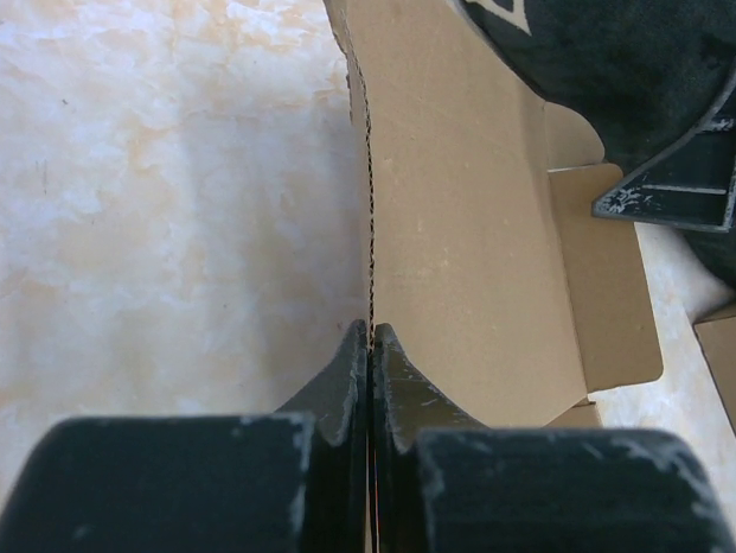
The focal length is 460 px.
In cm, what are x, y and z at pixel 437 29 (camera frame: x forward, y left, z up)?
(23.2, -3.5, 12.5)

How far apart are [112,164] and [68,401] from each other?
144 millimetres

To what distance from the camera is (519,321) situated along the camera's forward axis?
0.266 meters

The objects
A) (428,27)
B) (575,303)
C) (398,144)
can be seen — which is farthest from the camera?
(575,303)

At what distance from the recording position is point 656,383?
0.491 meters

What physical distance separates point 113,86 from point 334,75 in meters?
0.173

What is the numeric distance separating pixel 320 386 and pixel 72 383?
22.0cm

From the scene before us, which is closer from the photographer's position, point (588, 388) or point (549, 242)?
point (549, 242)

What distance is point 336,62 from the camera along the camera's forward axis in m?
0.400

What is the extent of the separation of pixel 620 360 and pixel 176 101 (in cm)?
36.6

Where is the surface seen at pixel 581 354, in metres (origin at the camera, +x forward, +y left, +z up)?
(0.329, -0.154, -0.056)

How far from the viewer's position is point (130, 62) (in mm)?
314

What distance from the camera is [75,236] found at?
27.1cm

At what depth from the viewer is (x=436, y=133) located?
8.76 inches

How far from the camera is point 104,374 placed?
260 mm

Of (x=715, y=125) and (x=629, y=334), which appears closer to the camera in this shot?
(x=715, y=125)

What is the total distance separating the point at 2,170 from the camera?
0.862ft

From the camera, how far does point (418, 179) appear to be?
0.684 ft

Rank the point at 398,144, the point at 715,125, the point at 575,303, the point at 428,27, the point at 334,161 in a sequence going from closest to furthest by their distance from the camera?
the point at 398,144, the point at 428,27, the point at 715,125, the point at 575,303, the point at 334,161

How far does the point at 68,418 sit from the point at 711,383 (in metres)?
0.646

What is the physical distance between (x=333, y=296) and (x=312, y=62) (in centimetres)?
20.1

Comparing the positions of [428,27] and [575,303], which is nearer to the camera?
[428,27]

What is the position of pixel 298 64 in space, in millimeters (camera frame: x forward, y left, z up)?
(380, 58, 174)
